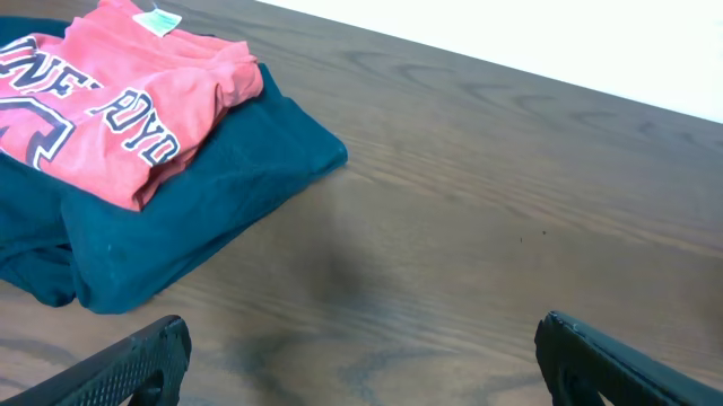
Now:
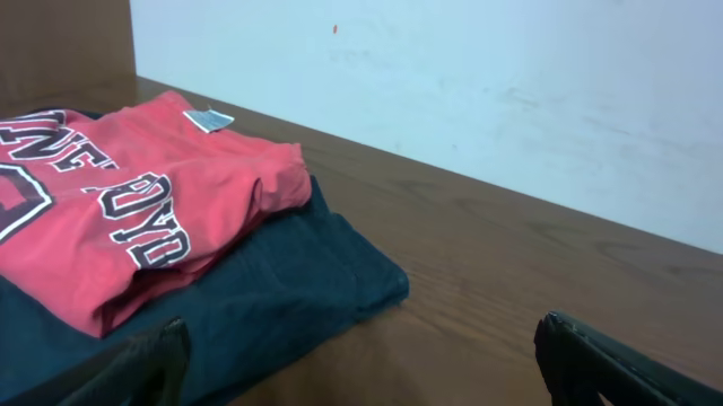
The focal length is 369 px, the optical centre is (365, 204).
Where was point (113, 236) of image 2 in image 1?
[124, 145]
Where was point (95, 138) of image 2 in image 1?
[70, 59]
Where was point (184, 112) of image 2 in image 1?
[134, 16]
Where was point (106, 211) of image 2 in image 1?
[112, 127]
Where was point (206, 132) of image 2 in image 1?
[160, 36]
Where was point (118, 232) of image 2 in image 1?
[126, 142]
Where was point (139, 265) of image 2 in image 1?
[151, 164]
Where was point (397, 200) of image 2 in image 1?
[342, 73]
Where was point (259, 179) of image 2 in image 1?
[218, 84]
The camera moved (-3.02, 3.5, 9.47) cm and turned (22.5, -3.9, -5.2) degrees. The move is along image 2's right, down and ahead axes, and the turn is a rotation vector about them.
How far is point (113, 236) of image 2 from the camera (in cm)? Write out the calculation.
In image 1: (124, 145)
Lens distortion: small
With the camera's turn undone = (124, 145) rotated by (-22.5, 3.9, 5.2) degrees = (157, 271)
Parallax in x = 157 - 113 = 44 px
Pixels from centre = 157 - 365 = -208 px
Depth = (focal length * move right - pixels from centre * move ahead) / parallax = (369 * (-3.02) - (-208) * 9.47) / 44 = (-1114.38 - (-1969.76)) / 44 = 855.38 / 44 = 19.4 cm
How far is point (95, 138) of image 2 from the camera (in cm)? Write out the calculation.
In image 1: (70, 59)
Lens distortion: small
With the camera's turn undone = (70, 59) rotated by (-22.5, 3.9, 5.2) degrees = (136, 192)
Parallax in y = 192 - 138 = 54 px
Pixels from centre = 192 - 204 = -12 px
Depth = (focal length * move down - pixels from centre * move ahead) / parallax = (369 * 3.5 - (-12) * 9.47) / 54 = (1291.5 - (-113.64)) / 54 = 1405.14 / 54 = 26.0 cm
